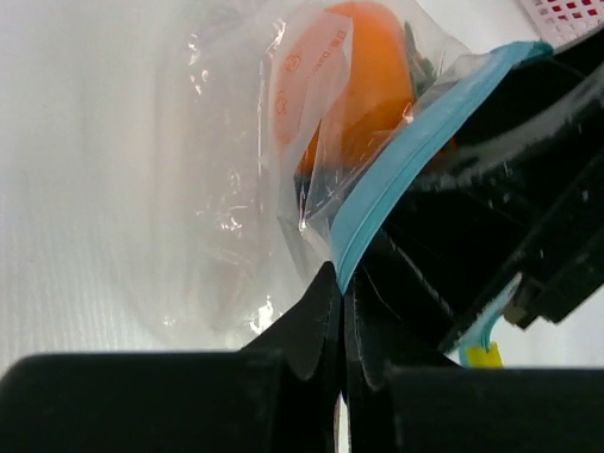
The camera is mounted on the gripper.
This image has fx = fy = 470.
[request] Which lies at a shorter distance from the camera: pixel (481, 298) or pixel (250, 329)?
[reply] Pixel (481, 298) and pixel (250, 329) differ in depth, and the closer of them is pixel (481, 298).
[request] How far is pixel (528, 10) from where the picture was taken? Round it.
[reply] In this image, the depth of pixel (528, 10) is roughly 38cm.
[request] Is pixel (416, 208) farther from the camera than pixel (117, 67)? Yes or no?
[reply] no
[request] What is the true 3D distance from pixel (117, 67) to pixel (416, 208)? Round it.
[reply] Measured point to point, pixel (117, 67) and pixel (416, 208) are 16cm apart.
